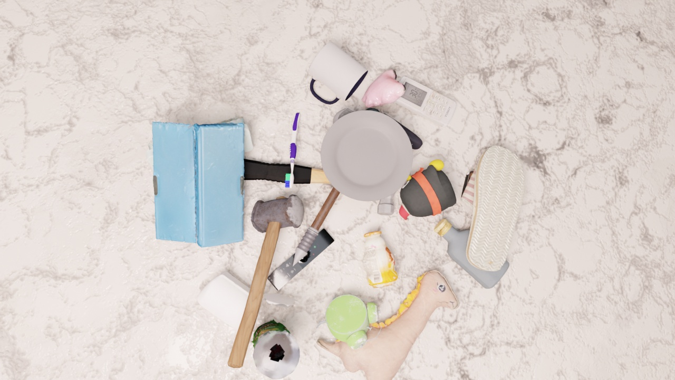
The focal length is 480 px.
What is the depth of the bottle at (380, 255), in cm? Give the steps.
Edge pixels: (372, 231), (384, 286)
Physical span across the line of sight ≈ 11.0 cm
Apparent span = √((384 - 372)² + (286 - 231)²) = 56 px
Depth = focal length · physical span / apparent span = 480 · 11.0 / 56 = 94.3 cm
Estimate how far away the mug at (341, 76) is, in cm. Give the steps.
Edge pixels: (349, 54), (316, 98)
Physical span across the line of sight ≈ 11.4 cm
Apparent span = √((349 - 316)² + (98 - 54)²) = 55 px
Depth = focal length · physical span / apparent span = 480 · 11.4 / 55 = 99.5 cm
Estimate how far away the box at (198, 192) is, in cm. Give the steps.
Edge pixels: (203, 124), (203, 247)
Physical span across the line of sight ≈ 22.7 cm
Apparent span = 247 - 124 = 123 px
Depth = focal length · physical span / apparent span = 480 · 22.7 / 123 = 88.6 cm
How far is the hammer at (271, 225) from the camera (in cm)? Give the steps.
Edge pixels: (299, 197), (229, 366)
Physical span across the line of sight ≈ 32.5 cm
Apparent span = √((299 - 229)² + (366 - 197)²) = 183 px
Depth = focal length · physical span / apparent span = 480 · 32.5 / 183 = 85.2 cm
